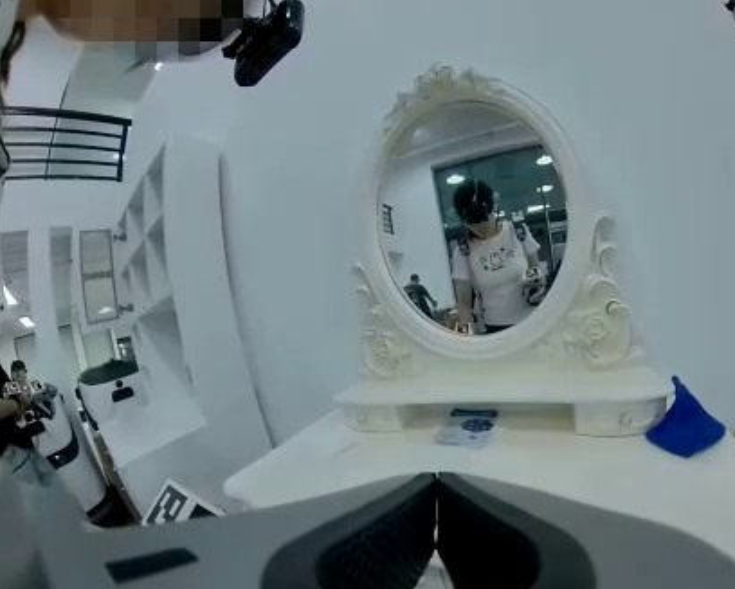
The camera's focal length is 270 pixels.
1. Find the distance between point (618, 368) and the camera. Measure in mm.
386 millimeters
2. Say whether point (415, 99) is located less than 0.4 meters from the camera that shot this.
no
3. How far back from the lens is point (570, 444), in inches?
13.8 inches
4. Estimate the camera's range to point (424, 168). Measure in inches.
25.8 inches
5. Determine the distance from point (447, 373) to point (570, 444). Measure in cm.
31.7 centimeters
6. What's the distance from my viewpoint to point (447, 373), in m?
0.610 meters
